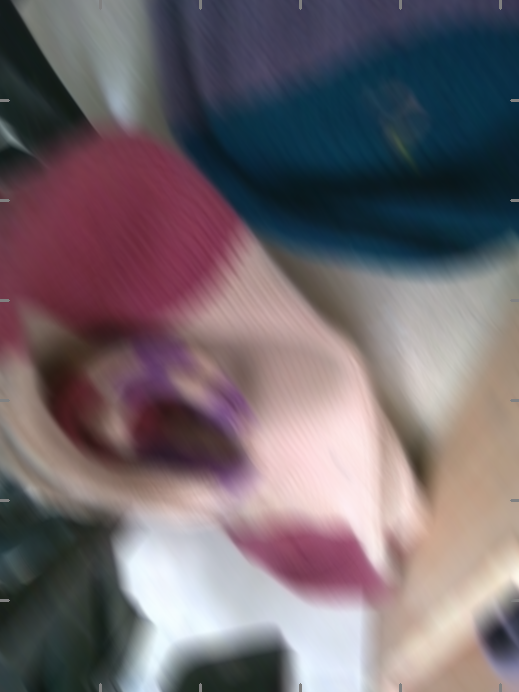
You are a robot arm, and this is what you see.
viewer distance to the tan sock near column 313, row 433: 12 cm
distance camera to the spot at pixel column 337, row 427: 11 cm
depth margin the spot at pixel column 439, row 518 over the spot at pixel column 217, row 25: 5 cm
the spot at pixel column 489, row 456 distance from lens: 9 cm
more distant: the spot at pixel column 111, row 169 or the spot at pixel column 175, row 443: The spot at pixel column 175, row 443
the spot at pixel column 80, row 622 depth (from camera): 12 cm
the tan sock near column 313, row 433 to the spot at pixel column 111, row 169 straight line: 8 cm
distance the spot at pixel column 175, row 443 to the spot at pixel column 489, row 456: 7 cm
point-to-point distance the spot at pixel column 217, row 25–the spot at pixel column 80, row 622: 15 cm
